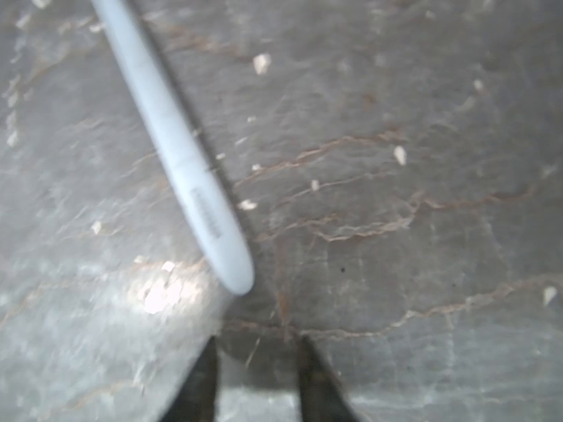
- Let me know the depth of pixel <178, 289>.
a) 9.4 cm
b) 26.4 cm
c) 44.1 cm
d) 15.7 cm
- a
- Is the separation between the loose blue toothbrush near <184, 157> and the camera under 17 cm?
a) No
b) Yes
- b
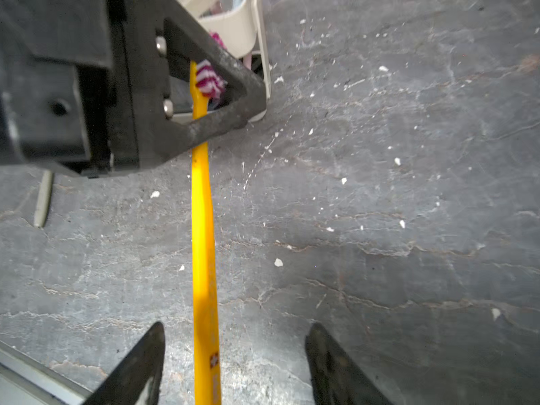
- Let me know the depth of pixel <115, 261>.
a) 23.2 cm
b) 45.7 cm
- a
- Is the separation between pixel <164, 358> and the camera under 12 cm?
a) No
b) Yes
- b
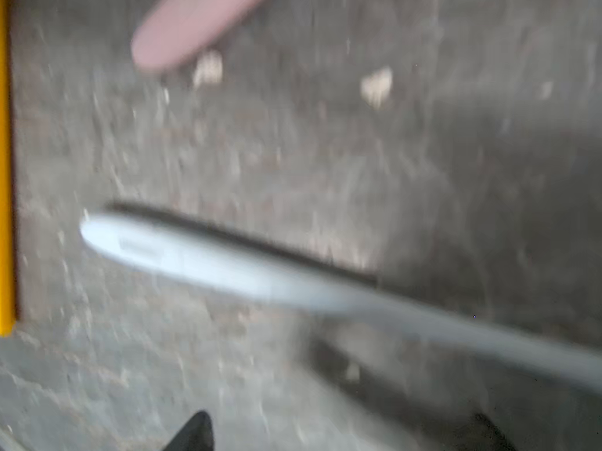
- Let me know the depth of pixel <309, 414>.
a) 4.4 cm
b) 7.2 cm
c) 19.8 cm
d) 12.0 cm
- d
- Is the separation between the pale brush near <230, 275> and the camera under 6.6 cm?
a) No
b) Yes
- a
